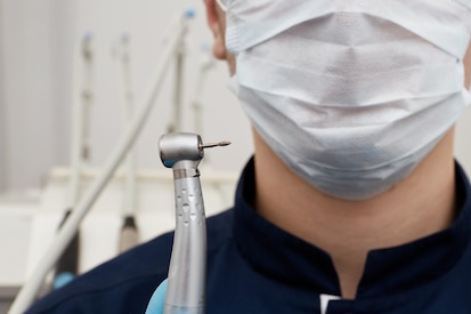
<question>Let me know the depth of the collar of scrub top.</question>
<answer>0.696 m.</answer>
<question>What's the actual width across the collar of scrub top?</question>
<answer>0.135 m.</answer>
